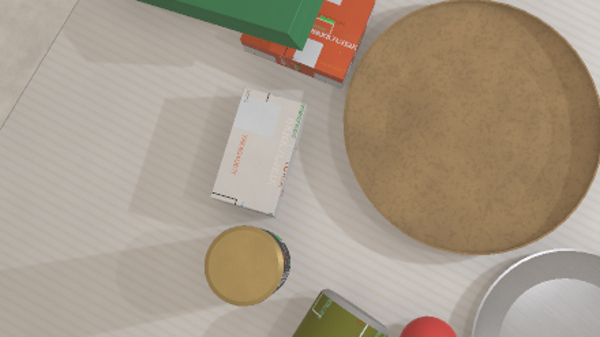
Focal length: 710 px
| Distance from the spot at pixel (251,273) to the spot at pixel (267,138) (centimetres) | 14.6 |
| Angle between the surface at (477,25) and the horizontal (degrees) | 20 |
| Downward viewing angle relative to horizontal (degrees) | 83 |
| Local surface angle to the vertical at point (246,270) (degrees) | 90 |
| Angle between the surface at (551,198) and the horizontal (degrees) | 20 |
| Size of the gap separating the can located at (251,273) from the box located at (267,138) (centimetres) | 1.4 |
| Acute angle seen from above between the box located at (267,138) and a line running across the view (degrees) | 74 |
